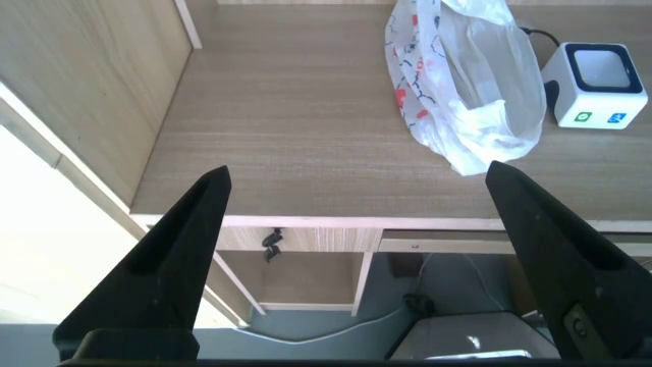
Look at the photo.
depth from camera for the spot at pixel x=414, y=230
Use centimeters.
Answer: Roughly 49.6 cm.
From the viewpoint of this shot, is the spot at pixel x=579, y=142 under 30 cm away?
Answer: No.
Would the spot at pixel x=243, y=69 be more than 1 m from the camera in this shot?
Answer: No.
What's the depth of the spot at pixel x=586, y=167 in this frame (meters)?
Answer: Roughly 0.449 m.
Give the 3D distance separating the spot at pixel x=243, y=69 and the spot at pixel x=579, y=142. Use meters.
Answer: Roughly 0.515 m.
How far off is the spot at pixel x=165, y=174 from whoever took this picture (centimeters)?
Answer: Roughly 43.4 cm.
